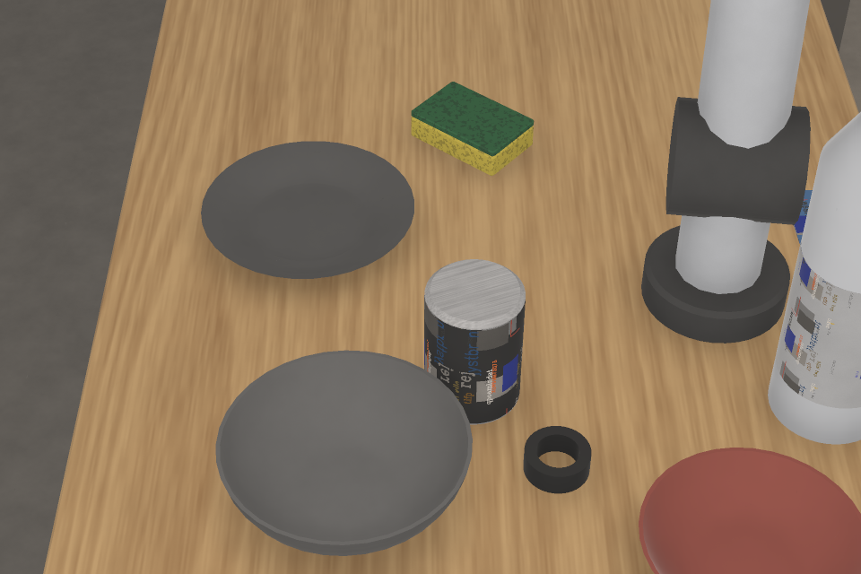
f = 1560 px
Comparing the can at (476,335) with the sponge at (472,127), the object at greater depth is the sponge.
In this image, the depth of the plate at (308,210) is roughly 1.36 m.
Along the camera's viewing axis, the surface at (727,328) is 1.23 m out.
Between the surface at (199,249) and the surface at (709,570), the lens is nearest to the surface at (709,570).
